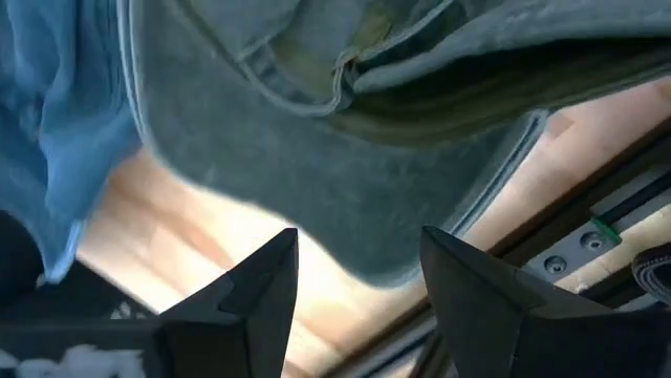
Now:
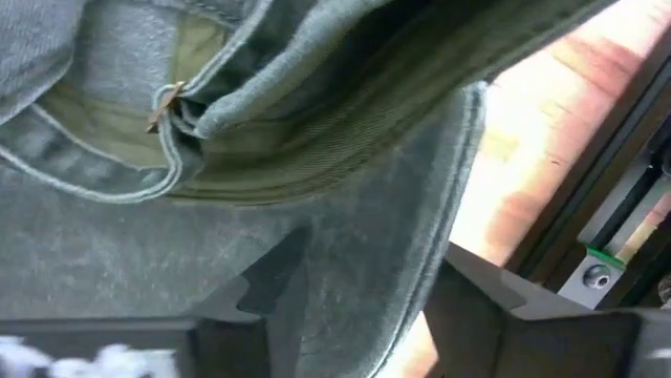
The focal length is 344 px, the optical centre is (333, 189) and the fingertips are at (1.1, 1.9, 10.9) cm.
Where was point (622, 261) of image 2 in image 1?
[621, 238]
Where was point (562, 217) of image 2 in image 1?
[588, 194]
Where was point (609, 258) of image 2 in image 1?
[611, 232]
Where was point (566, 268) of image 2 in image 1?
[570, 227]
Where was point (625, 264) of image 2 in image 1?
[623, 241]
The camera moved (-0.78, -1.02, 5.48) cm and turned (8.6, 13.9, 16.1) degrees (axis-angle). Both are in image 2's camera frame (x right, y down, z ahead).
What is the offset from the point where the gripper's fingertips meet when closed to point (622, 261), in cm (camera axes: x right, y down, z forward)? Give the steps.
Same point in image 1: (621, 238)
Lens distortion: small
With the camera's turn undone = (621, 238) rotated by (-8.6, -13.9, -16.1) degrees = (513, 219)
Shift in x = 513 - 622 = -109 px
Pixels from centre = 513 - 333 = 180 px
Depth = (focal length * move right - pixels from centre * move ahead) / shift = (344 * (-0.78) - 180 * 5.48) / (-109) = (-268.32 - 986.4) / (-109) = -1254.72 / (-109) = 11.5 cm
Right of the camera ~ 9.8 cm
Down from the camera ~ 2.5 cm
From the fingertips = (right, down, depth) - fingertips = (9.8, 2.5, 11.5) - (1.1, 1.9, 10.9) = (8.7, 0.6, 0.6) cm
Between the fingers? no
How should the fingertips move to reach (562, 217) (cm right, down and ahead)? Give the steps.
Same point in image 1: (588, 194)
Lens distortion: small
With the camera's turn undone = (588, 194) rotated by (-8.6, -13.9, -16.1) degrees = (477, 190)
Shift in x = 477 - 562 = -85 px
Pixels from centre = 477 - 333 = 144 px
Depth = (focal length * move right - pixels from centre * move ahead) / shift = (344 * (-0.78) - 144 * 5.48) / (-85) = (-268.32 - 789.12) / (-85) = -1057.44 / (-85) = 12.4 cm
Right of the camera = (x - centre x) * depth / focal length = (562 - 333) * 12.4 / 344 = 8.3 cm
Down from the camera = (y - centre y) * depth / focal length = (217 - 189) * 12.4 / 344 = 1.0 cm
From the fingertips = (right, down, depth) - fingertips = (8.3, 1.0, 12.4) - (1.1, 1.9, 10.9) = (7.2, -0.9, 1.5) cm
Between the fingers? no
